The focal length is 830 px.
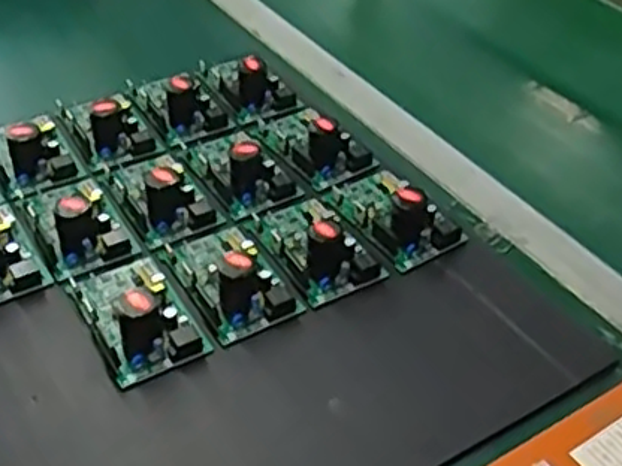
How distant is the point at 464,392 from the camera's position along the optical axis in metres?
0.578

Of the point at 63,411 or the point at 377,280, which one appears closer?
the point at 63,411

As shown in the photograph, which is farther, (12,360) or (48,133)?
(48,133)

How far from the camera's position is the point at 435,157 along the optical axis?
814 mm

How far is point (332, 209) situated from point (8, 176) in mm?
298

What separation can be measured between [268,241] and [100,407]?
193 mm

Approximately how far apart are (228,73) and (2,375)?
0.424 m

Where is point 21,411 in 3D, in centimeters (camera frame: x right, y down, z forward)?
(-19.9, 12.3, 57.1)

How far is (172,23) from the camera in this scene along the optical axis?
102.3 centimetres

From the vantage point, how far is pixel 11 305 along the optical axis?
642mm

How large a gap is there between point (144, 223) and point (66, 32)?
44.4 centimetres

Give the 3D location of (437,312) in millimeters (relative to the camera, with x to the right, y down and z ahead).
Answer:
(97, 62, 645)

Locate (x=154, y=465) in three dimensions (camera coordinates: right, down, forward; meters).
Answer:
(-0.101, 0.151, 0.540)

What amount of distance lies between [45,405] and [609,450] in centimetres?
36.6

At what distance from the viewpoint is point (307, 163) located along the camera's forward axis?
0.768 metres

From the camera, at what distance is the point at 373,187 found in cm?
75.4

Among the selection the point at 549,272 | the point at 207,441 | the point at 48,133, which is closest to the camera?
the point at 207,441

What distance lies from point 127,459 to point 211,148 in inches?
13.37

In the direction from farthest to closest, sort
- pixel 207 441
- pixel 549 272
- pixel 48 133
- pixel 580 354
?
pixel 48 133, pixel 549 272, pixel 580 354, pixel 207 441

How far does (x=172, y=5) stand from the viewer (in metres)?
1.041

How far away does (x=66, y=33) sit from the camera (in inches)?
40.57

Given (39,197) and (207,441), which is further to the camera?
(39,197)

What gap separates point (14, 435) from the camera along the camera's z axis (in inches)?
22.04
